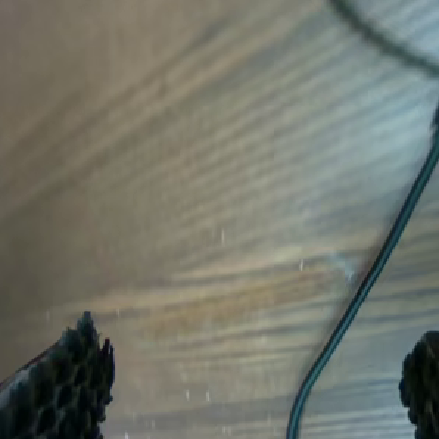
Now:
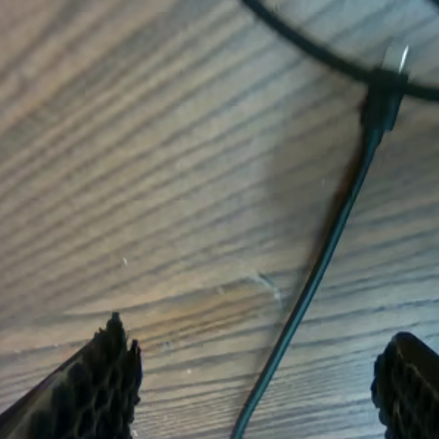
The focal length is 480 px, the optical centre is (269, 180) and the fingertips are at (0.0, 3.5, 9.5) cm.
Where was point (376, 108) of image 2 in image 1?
out of view
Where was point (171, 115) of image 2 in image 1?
[278, 116]
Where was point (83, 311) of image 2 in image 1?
[180, 278]
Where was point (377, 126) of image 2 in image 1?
out of view
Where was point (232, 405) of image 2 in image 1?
[297, 374]
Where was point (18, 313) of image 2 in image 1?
[125, 276]
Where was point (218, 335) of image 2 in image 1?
[294, 305]
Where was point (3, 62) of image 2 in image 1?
[151, 69]
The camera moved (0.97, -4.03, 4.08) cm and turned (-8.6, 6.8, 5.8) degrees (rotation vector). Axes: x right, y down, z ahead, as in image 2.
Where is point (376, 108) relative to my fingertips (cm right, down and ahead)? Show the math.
Same point in image 1: out of view, so can't triangulate
Depth by eye: about 16.5 cm
Right of the camera = (x - centre x) * depth / focal length = (376 - 269) * 16.5 / 480 = 3.7 cm
Down from the camera = (y - centre y) * depth / focal length = (108 - 180) * 16.5 / 480 = -2.5 cm
From the fingertips = (right, down, depth) - fingertips = (3.7, -2.5, 16.5) - (0.0, 3.5, 9.5) = (3.7, -6.0, 7.0) cm
Would the fingertips close on that exact spot? no
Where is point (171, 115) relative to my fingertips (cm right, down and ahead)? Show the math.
Same point in image 1: (278, 116)
Lens distortion: small
Without the rotation = (278, 116) rotated by (8.6, -6.8, -5.8) degrees = (210, 42)
Parallax in y = 42 - 115 = -73 px
Pixels from centre = 42 - 180 = -138 px
Depth = (focal length * move down - pixels from centre * move ahead) / parallax = (480 * (-4.03) - (-138) * 4.08) / (-73) = (-1934.4 - (-563.04)) / (-73) = -1371.36 / (-73) = 18.8 cm
Right of the camera = (x - centre x) * depth / focal length = (171 - 269) * 18.8 / 480 = -3.8 cm
Down from the camera = (y - centre y) * depth / focal length = (115 - 180) * 18.8 / 480 = -2.5 cm
From the fingertips = (right, down, depth) - fingertips = (-3.8, -2.5, 18.8) - (0.0, 3.5, 9.5) = (-3.8, -6.0, 9.3) cm
Would the fingertips close on that exact spot? no
